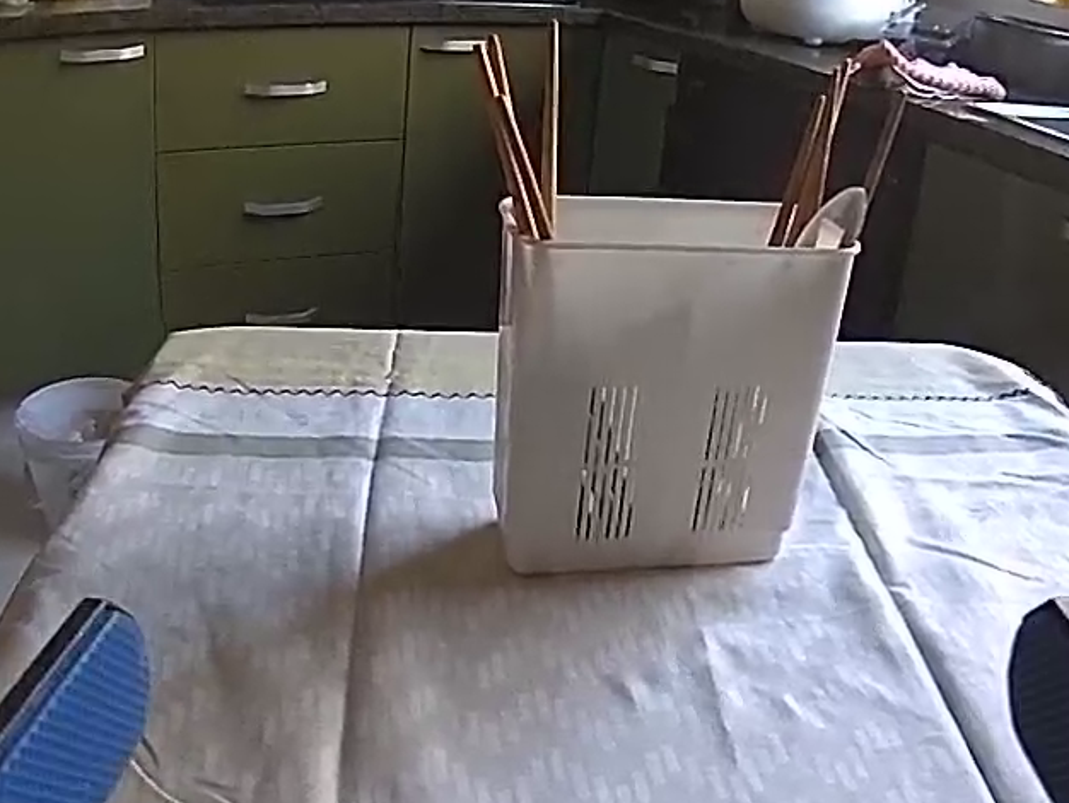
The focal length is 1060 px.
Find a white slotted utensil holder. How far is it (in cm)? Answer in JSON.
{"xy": [670, 385], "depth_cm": 43.1}
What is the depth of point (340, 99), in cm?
185.4
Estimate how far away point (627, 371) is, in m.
0.425
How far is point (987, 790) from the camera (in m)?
0.350
